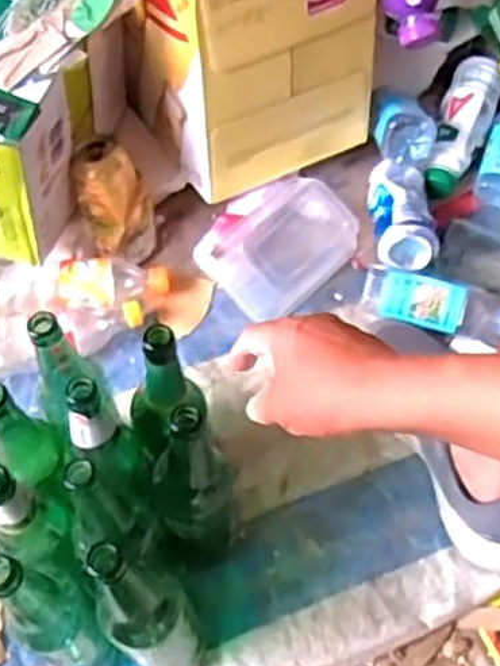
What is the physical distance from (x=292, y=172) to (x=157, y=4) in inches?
10.11

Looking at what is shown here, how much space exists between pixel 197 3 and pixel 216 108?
11.7 centimetres

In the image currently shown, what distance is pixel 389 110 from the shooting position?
966 millimetres

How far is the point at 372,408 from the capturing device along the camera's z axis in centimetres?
48.3

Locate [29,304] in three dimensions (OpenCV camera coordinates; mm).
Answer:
(-259, -34, 939)

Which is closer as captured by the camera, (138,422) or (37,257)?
(138,422)

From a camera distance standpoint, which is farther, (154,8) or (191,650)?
(154,8)

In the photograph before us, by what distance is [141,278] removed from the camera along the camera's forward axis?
0.941 metres

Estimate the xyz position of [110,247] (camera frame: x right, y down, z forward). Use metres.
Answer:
(-0.165, -0.101, 0.949)

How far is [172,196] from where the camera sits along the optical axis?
100.9 cm

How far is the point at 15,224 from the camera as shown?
842 mm

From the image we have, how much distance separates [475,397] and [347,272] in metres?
0.534

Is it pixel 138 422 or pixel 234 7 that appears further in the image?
pixel 234 7

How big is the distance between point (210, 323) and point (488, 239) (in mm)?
328

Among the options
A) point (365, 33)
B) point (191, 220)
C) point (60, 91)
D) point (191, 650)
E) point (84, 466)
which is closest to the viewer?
point (84, 466)

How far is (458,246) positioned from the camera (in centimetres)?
95.1

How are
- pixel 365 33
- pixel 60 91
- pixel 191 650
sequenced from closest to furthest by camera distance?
pixel 191 650 → pixel 60 91 → pixel 365 33

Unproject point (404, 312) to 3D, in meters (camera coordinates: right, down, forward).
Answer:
(0.166, -0.022, 0.900)

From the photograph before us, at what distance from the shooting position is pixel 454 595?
2.597ft

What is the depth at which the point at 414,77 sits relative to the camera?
108.5cm

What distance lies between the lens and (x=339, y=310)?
95.5 centimetres

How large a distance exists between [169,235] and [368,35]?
0.323 m

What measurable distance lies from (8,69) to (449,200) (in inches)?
21.58
